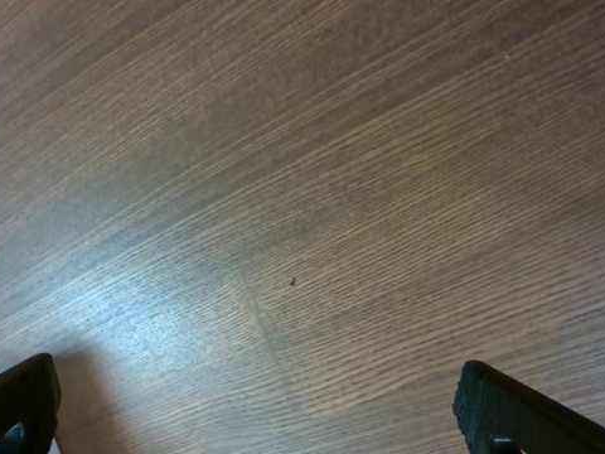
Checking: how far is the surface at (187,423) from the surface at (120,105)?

Straight line: 21.6 cm.

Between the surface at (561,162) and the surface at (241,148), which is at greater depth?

The surface at (241,148) is farther.

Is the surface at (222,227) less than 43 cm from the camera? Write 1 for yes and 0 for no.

1

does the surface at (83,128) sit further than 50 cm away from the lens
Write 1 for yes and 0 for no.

0

